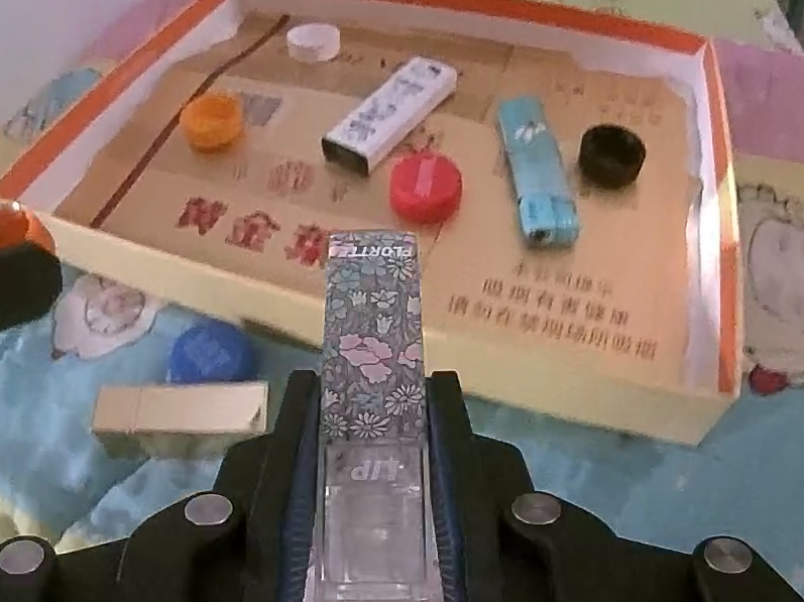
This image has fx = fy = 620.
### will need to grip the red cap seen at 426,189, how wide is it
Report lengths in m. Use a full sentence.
The width across the red cap seen at 426,189 works out to 0.030 metres.

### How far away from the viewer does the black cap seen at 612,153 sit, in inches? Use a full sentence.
From the viewpoint of this photo, the black cap seen at 612,153 is 10.4 inches away.

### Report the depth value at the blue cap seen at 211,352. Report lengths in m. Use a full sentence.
Seen from the camera, the blue cap seen at 211,352 lies at a depth of 0.203 metres.

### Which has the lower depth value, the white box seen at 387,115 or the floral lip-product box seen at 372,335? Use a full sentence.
Between the white box seen at 387,115 and the floral lip-product box seen at 372,335, the lens is nearest to the floral lip-product box.

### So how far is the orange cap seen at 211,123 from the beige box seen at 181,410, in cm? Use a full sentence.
The vector from the orange cap seen at 211,123 to the beige box seen at 181,410 has a length of 14.9 centimetres.

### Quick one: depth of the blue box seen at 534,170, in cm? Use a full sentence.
The estimated depth of the blue box seen at 534,170 from the camera is 25.4 centimetres.

